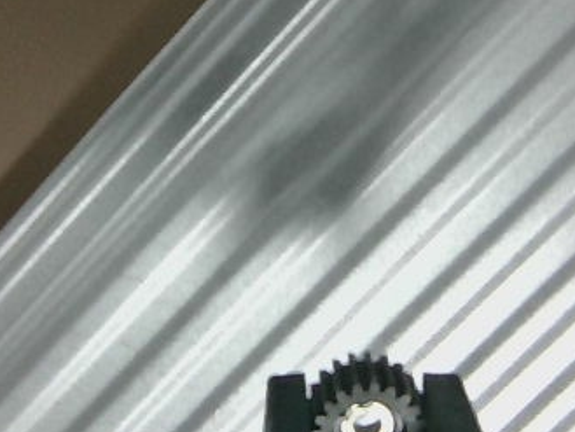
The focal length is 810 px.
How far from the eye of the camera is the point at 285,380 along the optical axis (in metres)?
0.150

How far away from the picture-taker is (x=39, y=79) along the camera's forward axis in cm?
18.3

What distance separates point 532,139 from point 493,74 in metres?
0.018

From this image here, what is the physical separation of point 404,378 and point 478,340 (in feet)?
0.169

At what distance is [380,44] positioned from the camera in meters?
0.180

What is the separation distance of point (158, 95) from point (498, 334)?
9.9cm

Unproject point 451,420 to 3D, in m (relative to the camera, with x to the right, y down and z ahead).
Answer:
(0.027, 0.033, 0.136)

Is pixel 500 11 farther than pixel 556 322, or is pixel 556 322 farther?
pixel 556 322

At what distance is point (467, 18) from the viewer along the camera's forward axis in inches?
7.01

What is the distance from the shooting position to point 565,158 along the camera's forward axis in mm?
187

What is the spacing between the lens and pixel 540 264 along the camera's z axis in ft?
0.637

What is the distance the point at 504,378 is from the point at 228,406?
6.8 cm

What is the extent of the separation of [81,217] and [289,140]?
51 millimetres

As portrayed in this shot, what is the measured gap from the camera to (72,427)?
20.5cm

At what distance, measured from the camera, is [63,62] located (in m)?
0.182

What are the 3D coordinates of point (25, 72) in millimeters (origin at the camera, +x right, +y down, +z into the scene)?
(-59, -32, 183)

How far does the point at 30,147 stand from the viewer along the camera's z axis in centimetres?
18.7

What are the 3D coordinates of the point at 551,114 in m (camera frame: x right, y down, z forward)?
(0.061, -0.023, 0.184)

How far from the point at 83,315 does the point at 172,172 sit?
41mm
